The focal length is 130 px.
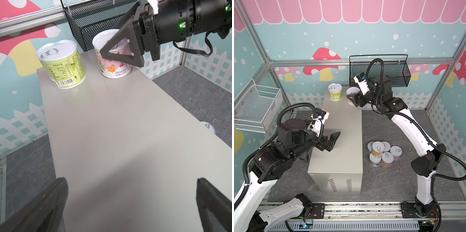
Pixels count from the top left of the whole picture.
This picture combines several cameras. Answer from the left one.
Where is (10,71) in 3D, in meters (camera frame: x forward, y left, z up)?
(0.504, 0.373, 0.149)

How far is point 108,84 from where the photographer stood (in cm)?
27.5

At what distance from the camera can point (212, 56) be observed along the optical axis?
27.32 inches

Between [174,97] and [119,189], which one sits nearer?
[119,189]

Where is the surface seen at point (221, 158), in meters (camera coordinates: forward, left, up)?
(0.150, -0.132, -0.050)

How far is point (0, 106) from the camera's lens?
1.835 ft

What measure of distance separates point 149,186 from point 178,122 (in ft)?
0.323

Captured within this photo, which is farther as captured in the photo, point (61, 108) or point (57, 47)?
point (57, 47)

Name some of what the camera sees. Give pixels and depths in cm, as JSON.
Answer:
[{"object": "pink can", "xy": [115, 68], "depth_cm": 26.6}]

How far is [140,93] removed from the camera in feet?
0.800

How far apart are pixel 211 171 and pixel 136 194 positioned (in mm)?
93

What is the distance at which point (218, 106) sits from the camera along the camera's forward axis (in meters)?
0.601

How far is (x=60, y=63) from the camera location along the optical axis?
24.5 centimetres

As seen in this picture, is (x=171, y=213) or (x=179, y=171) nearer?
(x=171, y=213)

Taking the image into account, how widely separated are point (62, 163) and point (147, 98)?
0.541 feet

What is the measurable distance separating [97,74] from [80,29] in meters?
0.140

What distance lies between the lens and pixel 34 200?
0.256ft

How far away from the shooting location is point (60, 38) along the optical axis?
505mm
